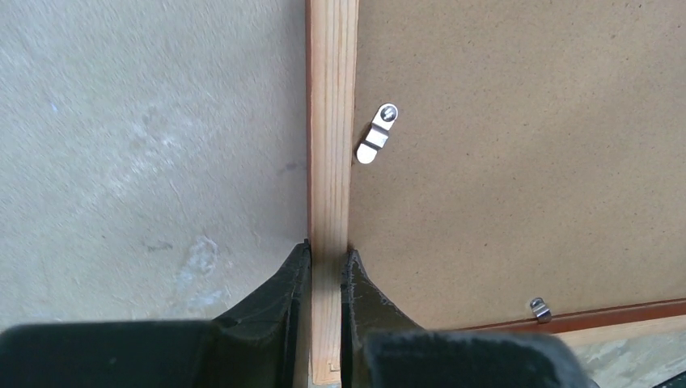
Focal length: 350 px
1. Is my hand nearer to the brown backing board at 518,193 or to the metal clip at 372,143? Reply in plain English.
Nearer: the metal clip
